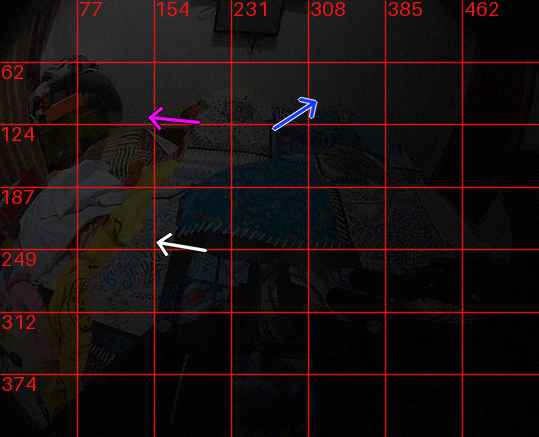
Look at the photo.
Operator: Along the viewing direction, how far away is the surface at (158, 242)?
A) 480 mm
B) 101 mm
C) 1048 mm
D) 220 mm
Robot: D) 220 mm
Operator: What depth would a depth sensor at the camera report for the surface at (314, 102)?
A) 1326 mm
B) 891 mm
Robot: A) 1326 mm
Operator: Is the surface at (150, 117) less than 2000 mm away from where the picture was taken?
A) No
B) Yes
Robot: B) Yes
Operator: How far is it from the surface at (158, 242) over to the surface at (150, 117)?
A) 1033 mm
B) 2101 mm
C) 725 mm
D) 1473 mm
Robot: D) 1473 mm
